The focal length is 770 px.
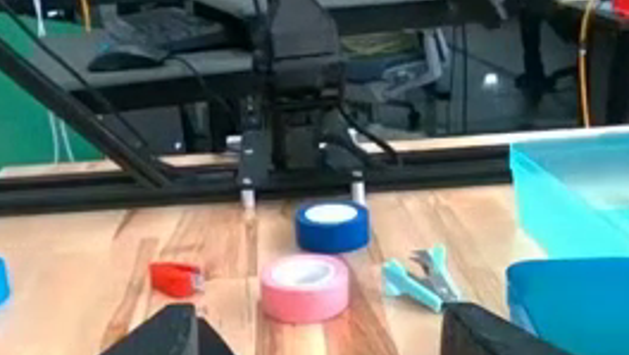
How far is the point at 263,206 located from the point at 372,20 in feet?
1.707

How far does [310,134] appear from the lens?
2.502 ft

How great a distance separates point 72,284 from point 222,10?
0.753 meters

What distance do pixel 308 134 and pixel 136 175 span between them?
7.00 inches

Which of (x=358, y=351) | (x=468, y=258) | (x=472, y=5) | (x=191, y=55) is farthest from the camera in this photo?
(x=191, y=55)

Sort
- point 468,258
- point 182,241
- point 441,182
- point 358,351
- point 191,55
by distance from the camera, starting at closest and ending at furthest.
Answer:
point 358,351 < point 468,258 < point 182,241 < point 441,182 < point 191,55

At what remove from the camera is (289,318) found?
1.706 feet

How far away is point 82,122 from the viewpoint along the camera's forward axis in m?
0.737

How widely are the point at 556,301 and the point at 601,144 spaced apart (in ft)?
0.968

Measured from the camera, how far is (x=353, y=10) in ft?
3.821

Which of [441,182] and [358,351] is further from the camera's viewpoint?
[441,182]

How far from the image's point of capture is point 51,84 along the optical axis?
72.6 cm

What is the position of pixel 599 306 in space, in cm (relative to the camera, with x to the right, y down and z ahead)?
(15.8, 7.2, 44.0)

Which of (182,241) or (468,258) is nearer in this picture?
(468,258)

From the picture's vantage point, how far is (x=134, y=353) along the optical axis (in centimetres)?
8.6

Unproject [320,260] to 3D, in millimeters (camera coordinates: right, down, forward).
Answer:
(4, 60, 551)

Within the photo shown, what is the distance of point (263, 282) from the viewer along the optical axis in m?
0.537

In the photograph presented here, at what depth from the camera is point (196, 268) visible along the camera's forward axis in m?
0.580

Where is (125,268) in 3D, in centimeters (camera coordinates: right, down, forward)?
(-15.5, 7.4, 62.1)

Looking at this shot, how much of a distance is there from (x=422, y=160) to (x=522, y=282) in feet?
1.319

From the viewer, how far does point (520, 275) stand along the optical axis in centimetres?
43.3

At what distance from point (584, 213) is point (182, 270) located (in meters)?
0.288

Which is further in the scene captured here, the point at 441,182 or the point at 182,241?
the point at 441,182
